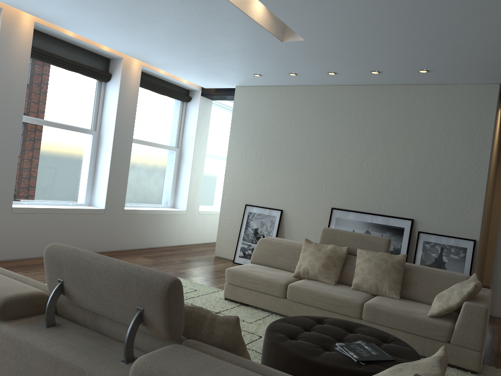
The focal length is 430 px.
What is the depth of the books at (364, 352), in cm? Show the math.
Edges: (335, 347), (394, 359)
Actual size ≈ 38.5 cm
Size in the image = √((394 - 335)² + (359 - 347)²) = 60 px
Depth = focal length × actual size / size in the image = 430 × 38.5 / 60 = 275.9 cm
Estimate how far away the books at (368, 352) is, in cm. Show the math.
Edges: (335, 344), (394, 360)
Actual size ≈ 38.2 cm
Size in the image = √((394 - 335)² + (360 - 344)²) = 61 px
Depth = focal length × actual size / size in the image = 430 × 38.2 / 61 = 269.3 cm
